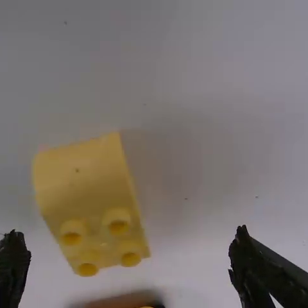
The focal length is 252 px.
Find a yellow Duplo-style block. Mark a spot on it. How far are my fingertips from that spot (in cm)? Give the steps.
Where the fingertips would meet: pixel (127, 247), depth ≈ 9.5 cm
Yellow Duplo-style block: pixel (85, 186), depth ≈ 8.2 cm
Forward = object depth − fingertip depth = 8.2 − 9.5 = -1.3 cm
Right of the fingertips ≈ -1.4 cm
Down from the fingertips ≈ -2.5 cm
Straight-line distance = √(forward² + right² + down²) = √((-1.3)² + (-1.4)² + (-2.5)²) = 3.1 cm
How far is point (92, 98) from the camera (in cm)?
8.7
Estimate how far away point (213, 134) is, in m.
0.098
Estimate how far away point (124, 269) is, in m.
0.133
